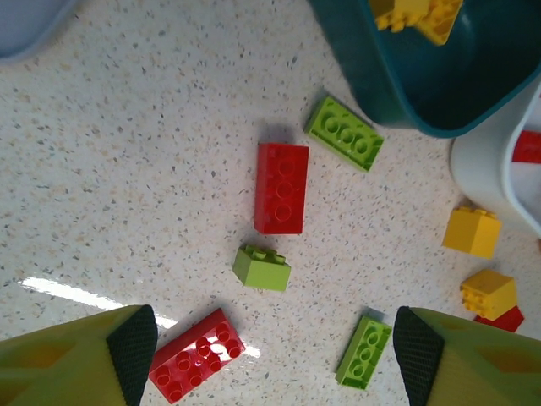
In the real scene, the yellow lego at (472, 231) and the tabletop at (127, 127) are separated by 0.306 metres, point to point.
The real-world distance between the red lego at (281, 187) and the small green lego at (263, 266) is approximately 0.057 metres.
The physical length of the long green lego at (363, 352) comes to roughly 0.073 metres.
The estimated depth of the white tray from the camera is 0.273 metres.
